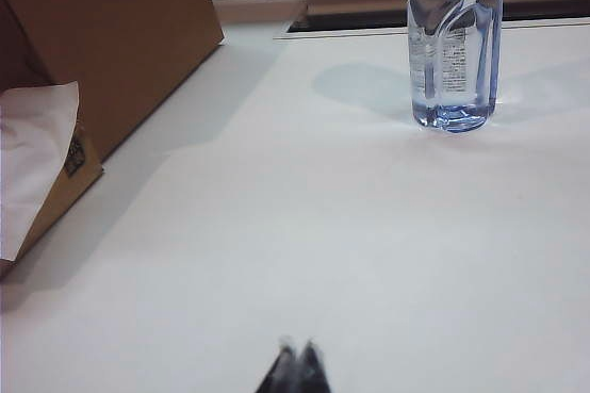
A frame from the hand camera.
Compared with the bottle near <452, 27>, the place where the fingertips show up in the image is lower.
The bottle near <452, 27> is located 26.1 cm from the end effector's fingertips.
